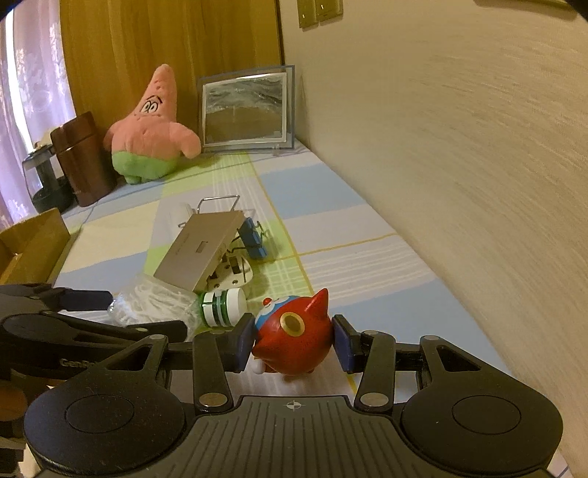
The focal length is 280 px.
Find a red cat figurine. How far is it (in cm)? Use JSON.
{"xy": [292, 338], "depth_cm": 11.7}
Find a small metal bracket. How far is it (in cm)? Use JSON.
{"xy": [231, 275], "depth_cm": 23.9}
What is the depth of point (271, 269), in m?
0.27
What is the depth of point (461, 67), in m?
0.14
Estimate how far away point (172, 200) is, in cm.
41.6
